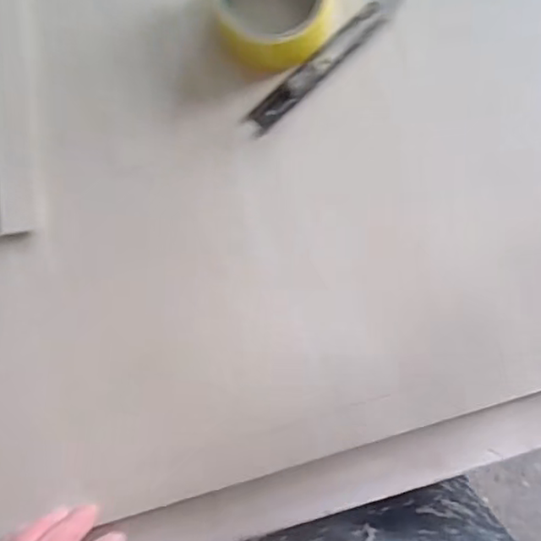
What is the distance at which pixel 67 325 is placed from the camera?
465 mm

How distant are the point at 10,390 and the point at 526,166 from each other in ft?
1.435

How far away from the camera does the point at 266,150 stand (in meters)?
0.477

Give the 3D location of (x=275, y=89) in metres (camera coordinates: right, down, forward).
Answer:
(0.004, -0.141, 0.480)

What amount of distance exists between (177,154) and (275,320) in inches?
5.95

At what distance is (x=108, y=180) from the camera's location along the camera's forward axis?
0.479 meters

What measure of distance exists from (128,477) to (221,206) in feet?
0.710

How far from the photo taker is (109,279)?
472 mm

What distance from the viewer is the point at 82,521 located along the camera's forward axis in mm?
420

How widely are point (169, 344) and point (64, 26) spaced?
10.16 inches

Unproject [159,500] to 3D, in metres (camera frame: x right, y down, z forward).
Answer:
(-0.083, 0.171, 0.446)

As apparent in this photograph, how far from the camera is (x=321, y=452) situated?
451mm

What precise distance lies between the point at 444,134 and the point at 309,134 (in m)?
0.108

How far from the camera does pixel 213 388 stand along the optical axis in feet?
1.524

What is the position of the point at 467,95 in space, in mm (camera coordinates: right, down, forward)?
(160, -141, 492)

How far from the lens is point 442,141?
48.2 centimetres

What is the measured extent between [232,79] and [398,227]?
0.566ft

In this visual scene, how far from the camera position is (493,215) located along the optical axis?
1.562 feet
